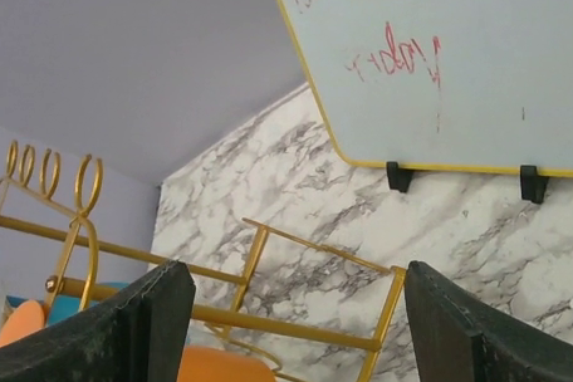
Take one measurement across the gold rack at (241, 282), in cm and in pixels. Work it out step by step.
Real span ≈ 17.0 cm
Opposite edges: (291, 381), (374, 263)
Span in pixels = √((374 - 291)² + (381 - 263)²) = 144 px
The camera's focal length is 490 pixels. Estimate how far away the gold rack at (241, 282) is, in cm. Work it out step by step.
Distance from the camera = focal length · real span / span in pixels = 490 · 17.0 / 144 = 57.8 cm
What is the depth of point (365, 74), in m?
0.498
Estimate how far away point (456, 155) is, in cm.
47.2
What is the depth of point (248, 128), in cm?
84.1
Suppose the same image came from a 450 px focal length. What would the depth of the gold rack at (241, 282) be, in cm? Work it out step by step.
Distance from the camera = focal length · real span / span in pixels = 450 · 17.0 / 144 = 53.1 cm
